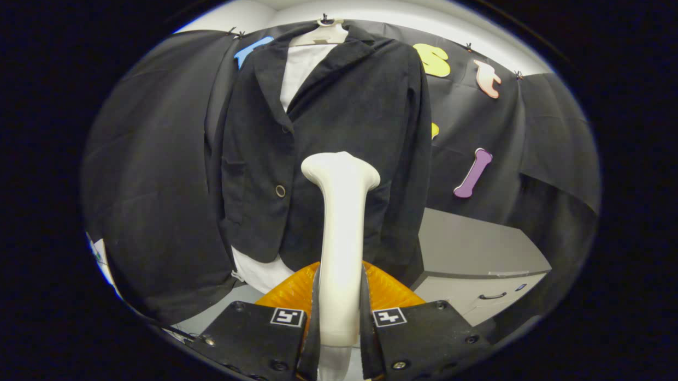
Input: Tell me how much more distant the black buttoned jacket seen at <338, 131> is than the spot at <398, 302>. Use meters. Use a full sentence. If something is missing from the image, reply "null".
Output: The offset in depth of the black buttoned jacket seen at <338, 131> relative to the spot at <398, 302> is 0.183 meters.
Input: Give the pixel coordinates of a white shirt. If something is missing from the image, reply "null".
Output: <300, 71>
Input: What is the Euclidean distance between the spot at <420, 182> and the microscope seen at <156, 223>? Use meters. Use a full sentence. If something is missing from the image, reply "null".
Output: null
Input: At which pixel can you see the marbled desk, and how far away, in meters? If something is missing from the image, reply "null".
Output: null
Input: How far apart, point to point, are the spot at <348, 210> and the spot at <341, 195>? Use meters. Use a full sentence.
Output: The spot at <348, 210> and the spot at <341, 195> are 0.016 meters apart.
